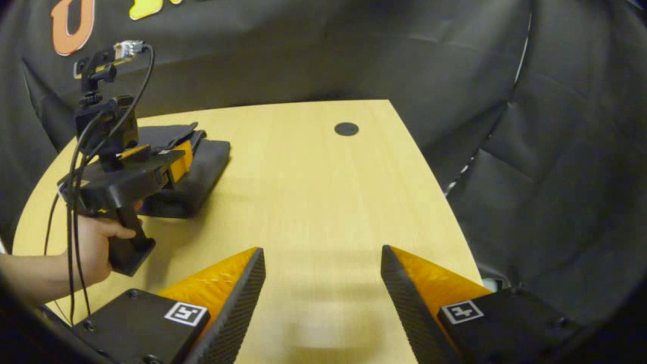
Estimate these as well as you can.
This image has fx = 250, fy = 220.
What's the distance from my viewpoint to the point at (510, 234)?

0.667 metres

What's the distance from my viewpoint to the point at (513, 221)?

0.648 metres

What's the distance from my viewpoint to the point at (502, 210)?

0.684 metres

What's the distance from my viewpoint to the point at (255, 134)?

0.534 metres

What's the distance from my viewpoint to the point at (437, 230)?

0.344 metres

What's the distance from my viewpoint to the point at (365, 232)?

0.357 metres

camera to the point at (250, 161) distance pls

0.470 metres

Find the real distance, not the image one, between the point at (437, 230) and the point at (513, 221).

0.580 metres

